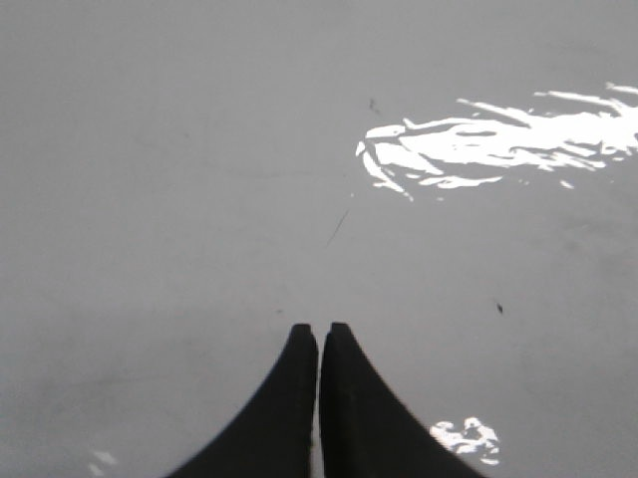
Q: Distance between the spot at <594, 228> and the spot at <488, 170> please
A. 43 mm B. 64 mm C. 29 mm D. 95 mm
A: A
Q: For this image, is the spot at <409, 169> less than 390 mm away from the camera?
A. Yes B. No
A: A
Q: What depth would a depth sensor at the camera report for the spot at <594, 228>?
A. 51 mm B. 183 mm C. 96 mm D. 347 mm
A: B
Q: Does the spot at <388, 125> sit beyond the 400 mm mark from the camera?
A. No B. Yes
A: A
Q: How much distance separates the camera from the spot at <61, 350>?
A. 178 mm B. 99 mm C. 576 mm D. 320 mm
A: A
